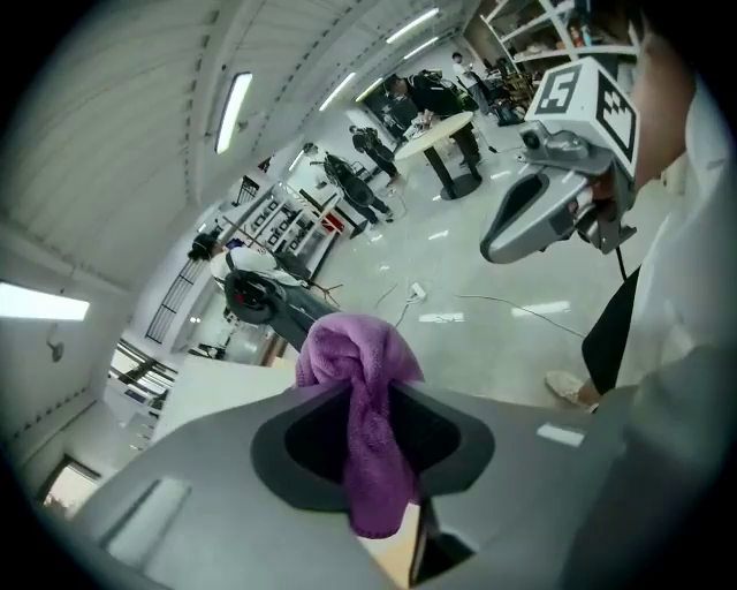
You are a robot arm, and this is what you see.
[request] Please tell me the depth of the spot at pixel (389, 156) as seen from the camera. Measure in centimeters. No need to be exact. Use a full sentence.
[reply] The distance from the camera to the spot at pixel (389, 156) is 320 cm.
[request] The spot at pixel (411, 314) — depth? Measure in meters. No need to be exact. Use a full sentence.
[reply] Relative to the camera, the spot at pixel (411, 314) sits at a depth of 1.39 m.
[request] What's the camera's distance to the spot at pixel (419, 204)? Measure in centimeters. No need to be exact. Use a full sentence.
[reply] From where the picture was taken, the spot at pixel (419, 204) is about 227 cm away.
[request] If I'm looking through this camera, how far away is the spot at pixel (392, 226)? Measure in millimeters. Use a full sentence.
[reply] The distance from the camera to the spot at pixel (392, 226) is 2463 mm.
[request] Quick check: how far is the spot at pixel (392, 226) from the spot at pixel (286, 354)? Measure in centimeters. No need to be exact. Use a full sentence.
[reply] A straight line from the spot at pixel (392, 226) to the spot at pixel (286, 354) would be 266 cm long.
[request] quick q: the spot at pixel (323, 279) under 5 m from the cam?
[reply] Yes.
